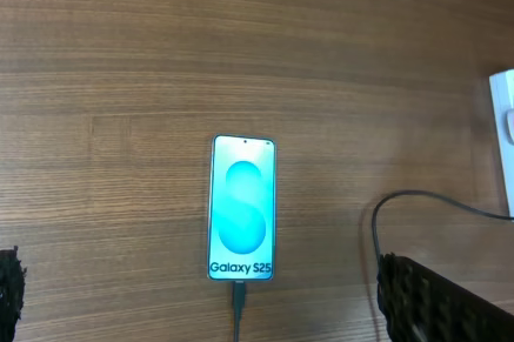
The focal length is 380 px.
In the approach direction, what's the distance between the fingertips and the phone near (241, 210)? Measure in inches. about 9.8in
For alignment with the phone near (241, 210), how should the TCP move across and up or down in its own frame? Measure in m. right by 0.035m, down by 0.168m
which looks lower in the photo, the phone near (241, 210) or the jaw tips the jaw tips
